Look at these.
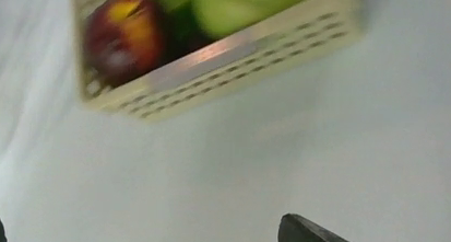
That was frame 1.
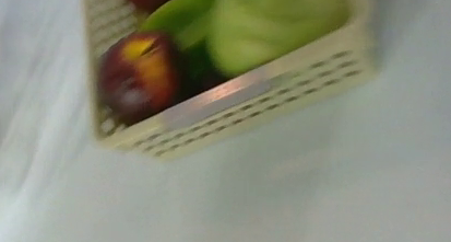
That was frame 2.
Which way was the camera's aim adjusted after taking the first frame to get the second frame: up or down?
up

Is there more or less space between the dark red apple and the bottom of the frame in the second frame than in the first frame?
less

